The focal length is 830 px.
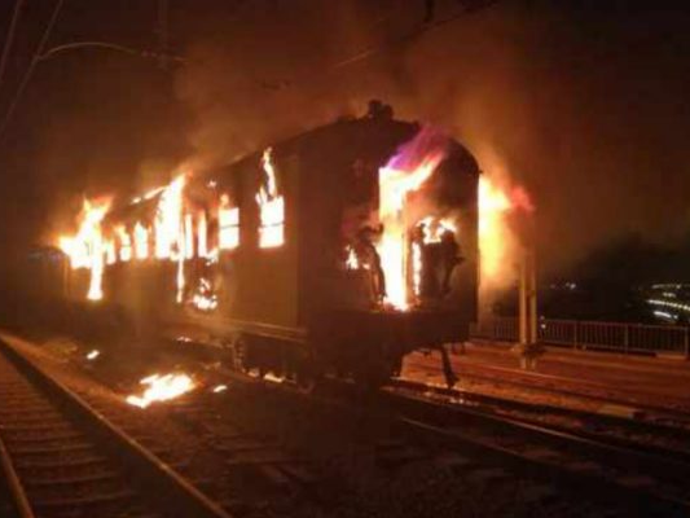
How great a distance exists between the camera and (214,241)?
44.8 feet

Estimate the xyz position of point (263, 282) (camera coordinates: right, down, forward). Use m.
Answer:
(-1.16, 0.34, 11.81)

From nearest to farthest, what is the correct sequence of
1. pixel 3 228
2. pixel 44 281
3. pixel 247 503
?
pixel 247 503 < pixel 44 281 < pixel 3 228

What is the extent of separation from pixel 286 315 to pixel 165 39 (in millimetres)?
5643

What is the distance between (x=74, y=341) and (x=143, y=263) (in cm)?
593

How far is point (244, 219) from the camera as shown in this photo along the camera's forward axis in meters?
12.5

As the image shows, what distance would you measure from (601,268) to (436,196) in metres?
22.0

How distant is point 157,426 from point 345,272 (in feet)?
10.2

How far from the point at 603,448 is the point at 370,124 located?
5.41m

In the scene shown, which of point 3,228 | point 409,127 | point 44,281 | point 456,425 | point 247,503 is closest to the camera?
point 247,503

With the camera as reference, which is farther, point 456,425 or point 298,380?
point 298,380

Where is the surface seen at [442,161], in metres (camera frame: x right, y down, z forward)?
(1.35, -1.36, 11.52)

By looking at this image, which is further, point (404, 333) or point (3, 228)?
point (3, 228)

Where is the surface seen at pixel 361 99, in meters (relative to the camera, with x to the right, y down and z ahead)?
(0.37, -3.49, 18.06)

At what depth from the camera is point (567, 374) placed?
15.6 m

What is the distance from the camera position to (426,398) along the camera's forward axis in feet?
40.1

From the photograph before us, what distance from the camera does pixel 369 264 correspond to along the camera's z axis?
35.9 feet

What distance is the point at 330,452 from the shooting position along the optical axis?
334 inches

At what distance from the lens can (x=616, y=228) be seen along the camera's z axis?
79.1 feet

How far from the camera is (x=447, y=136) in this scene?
11.7 meters

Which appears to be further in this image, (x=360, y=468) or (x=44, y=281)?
(x=44, y=281)

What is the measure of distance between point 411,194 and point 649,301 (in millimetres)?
19624

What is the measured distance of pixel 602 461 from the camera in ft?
25.6
